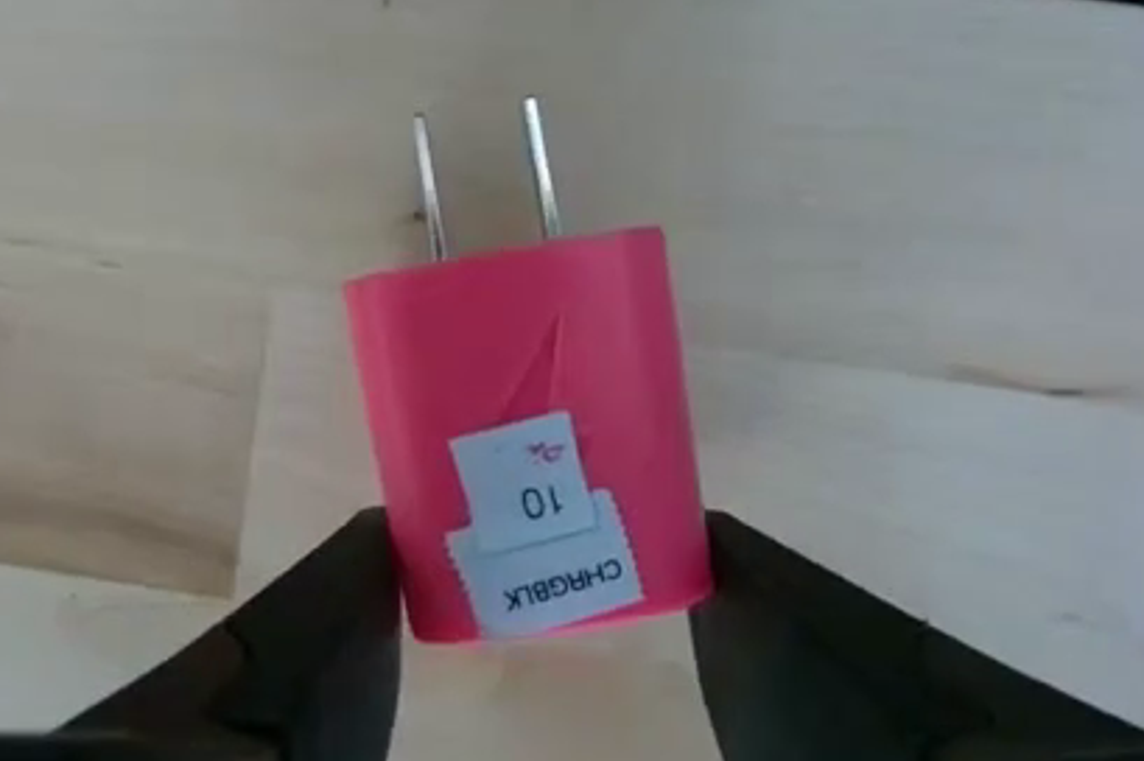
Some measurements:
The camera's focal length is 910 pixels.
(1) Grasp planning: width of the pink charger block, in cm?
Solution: 2.9 centimetres
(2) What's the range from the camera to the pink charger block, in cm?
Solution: 8.2 centimetres
